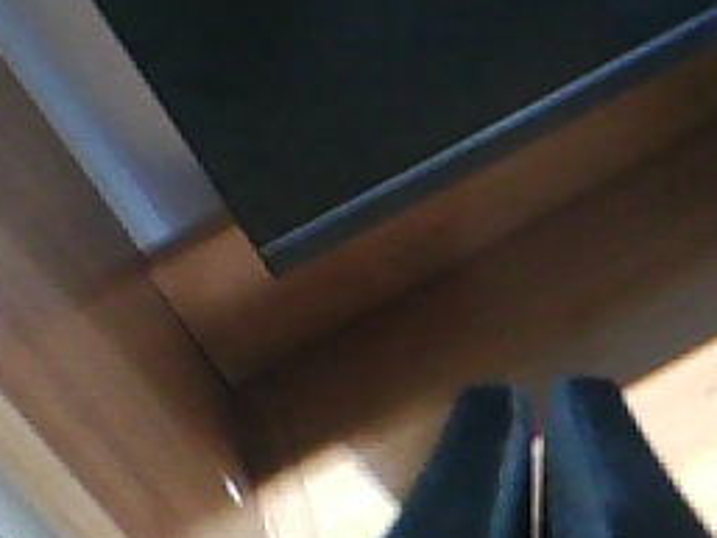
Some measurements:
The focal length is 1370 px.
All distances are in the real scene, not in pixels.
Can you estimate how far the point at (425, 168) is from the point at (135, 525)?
13.7 cm.
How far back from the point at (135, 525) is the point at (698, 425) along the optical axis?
9.5 cm.
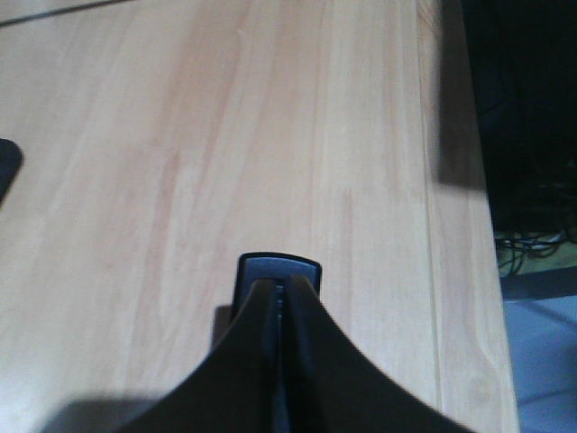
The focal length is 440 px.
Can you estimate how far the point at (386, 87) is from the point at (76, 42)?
24.3 cm.
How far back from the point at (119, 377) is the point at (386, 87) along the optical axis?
10.6 cm.
